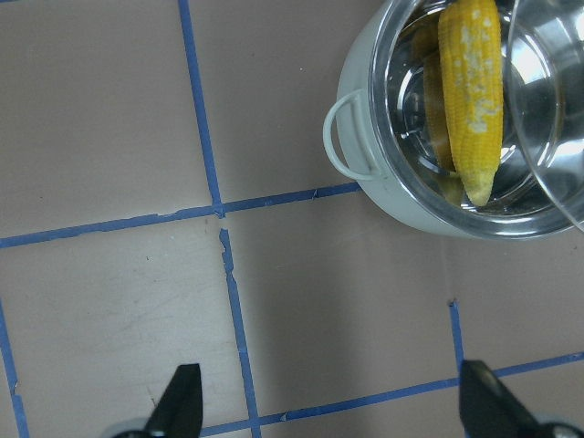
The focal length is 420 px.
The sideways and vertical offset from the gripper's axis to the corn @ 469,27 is 13.4 centimeters right and 19.7 centimeters up.
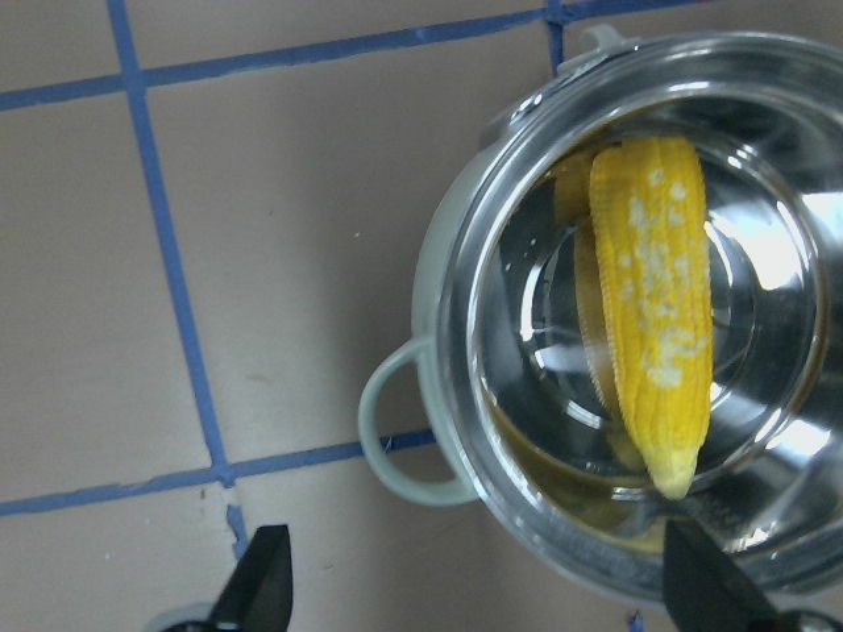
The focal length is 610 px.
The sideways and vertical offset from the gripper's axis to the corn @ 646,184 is 8.4 centimeters right and 10.3 centimeters up.
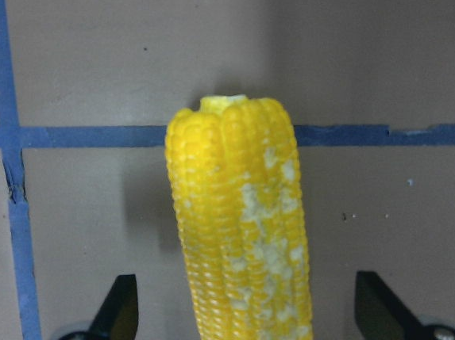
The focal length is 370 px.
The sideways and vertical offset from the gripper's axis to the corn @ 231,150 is 0.7 centimeters left and 6.1 centimeters up.
